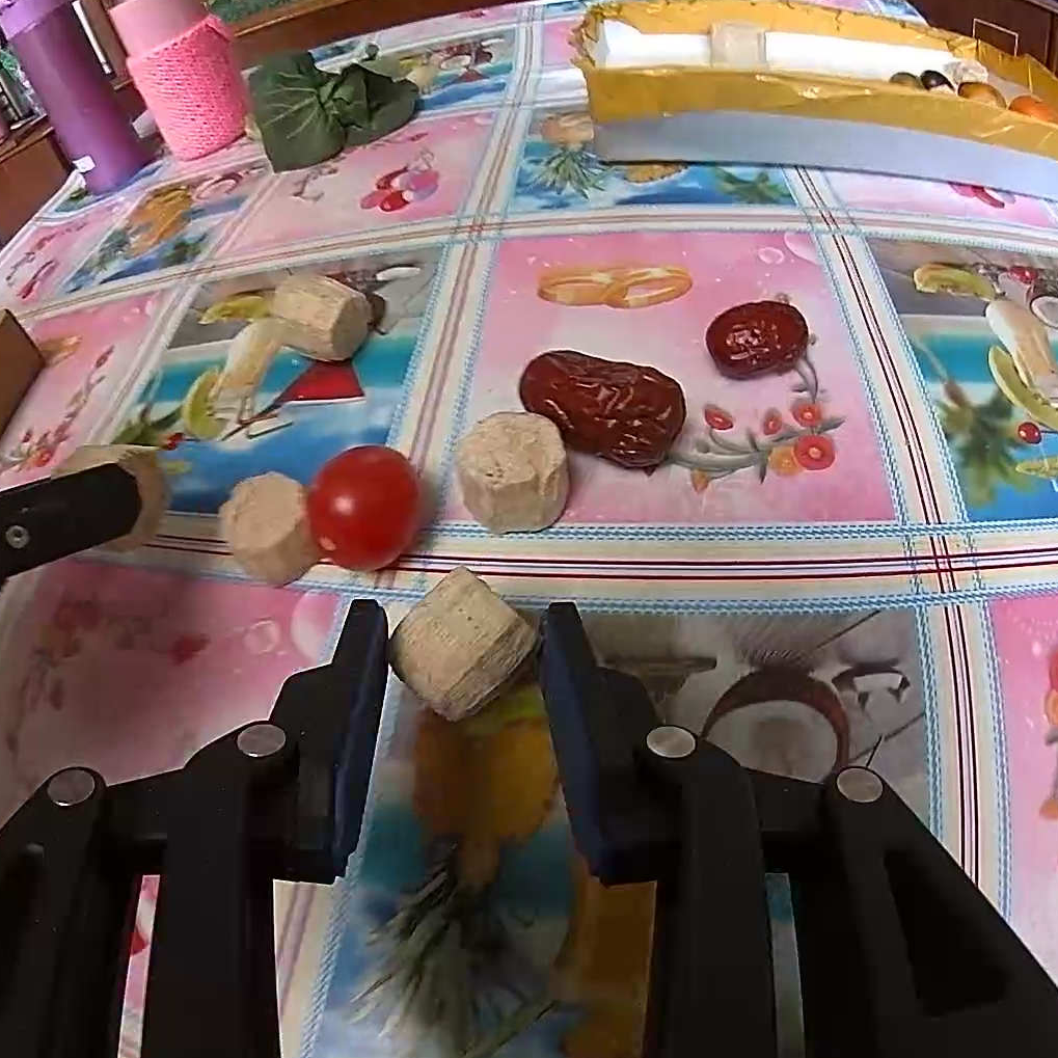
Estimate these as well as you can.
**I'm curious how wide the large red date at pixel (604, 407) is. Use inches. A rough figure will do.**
1 inch

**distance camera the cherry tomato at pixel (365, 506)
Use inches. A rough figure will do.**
6 inches

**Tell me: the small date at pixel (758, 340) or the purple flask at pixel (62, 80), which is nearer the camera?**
the small date

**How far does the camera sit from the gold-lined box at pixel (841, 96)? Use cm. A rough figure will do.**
20 centimetres

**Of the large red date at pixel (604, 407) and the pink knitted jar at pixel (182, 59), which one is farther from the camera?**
the pink knitted jar

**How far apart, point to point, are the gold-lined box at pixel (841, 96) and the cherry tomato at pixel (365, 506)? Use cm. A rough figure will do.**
24 centimetres

